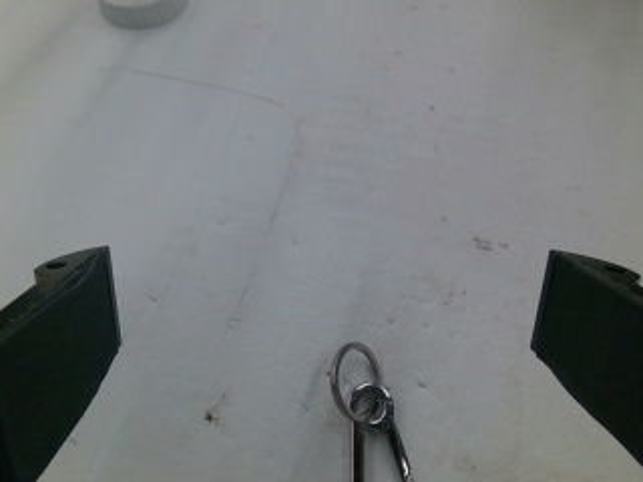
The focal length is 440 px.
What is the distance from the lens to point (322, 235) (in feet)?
0.699

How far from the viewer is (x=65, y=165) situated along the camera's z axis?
22.3cm

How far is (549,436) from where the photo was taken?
18.2cm

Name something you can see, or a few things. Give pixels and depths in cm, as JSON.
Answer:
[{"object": "clip", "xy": [368, 412], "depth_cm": 17.9}]

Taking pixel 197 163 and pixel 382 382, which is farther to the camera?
pixel 197 163

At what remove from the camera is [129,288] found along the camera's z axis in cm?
19.7

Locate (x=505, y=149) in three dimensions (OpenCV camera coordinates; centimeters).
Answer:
(9.6, -4.8, 23.9)

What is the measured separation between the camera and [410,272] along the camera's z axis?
0.681ft

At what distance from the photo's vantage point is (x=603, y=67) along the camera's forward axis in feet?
0.875

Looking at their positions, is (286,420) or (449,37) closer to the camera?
(286,420)

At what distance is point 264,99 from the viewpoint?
0.247 meters

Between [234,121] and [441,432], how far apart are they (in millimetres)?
183

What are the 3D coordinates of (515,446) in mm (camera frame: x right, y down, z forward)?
(76, 82, 179)

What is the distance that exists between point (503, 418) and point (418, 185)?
0.112 meters

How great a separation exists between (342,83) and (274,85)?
40mm

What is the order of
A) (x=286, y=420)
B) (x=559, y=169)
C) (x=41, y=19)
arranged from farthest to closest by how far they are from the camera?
(x=41, y=19) → (x=559, y=169) → (x=286, y=420)

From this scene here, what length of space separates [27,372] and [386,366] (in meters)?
0.153

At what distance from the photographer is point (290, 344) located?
0.626 ft
